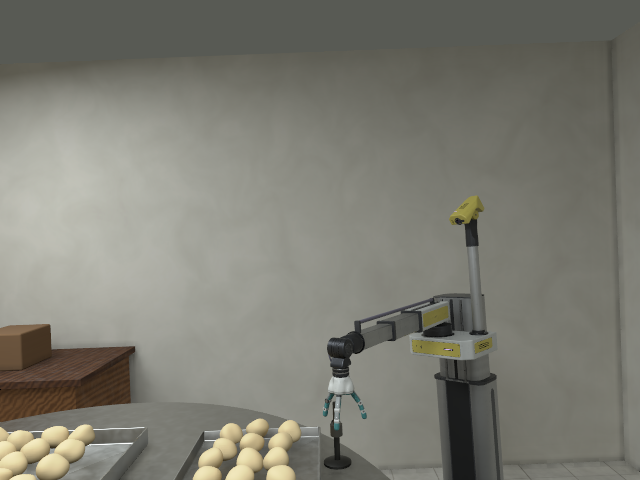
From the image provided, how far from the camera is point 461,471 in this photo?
2.610 meters

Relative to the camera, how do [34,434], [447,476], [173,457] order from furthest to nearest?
[447,476], [34,434], [173,457]

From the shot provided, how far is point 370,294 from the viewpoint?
357.7cm

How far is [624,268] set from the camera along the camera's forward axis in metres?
3.504

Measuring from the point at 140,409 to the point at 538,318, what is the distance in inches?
104.69

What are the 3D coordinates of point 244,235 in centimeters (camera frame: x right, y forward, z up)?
(-52.9, 357.3, 3.2)

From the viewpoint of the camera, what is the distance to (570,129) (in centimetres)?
356.4

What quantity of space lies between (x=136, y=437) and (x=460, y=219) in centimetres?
171.0

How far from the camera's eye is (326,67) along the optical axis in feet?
11.679

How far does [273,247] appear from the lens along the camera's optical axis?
140.70 inches

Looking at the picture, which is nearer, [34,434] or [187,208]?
[34,434]

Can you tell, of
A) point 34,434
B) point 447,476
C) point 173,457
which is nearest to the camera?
point 173,457

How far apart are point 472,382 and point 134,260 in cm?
237.4

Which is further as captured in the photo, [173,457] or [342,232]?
[342,232]

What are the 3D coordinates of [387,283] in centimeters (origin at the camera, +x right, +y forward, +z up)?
(47.4, 357.6, -30.5)

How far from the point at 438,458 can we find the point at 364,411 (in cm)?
212.4

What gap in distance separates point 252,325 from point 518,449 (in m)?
2.066

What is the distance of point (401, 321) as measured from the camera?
2.118 meters

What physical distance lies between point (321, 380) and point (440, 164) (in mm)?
1730

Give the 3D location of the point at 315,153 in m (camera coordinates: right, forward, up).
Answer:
(-0.031, 3.566, 0.605)

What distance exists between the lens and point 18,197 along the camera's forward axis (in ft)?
11.716

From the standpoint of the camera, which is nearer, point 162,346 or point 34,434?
point 34,434

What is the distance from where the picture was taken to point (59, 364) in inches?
122.80
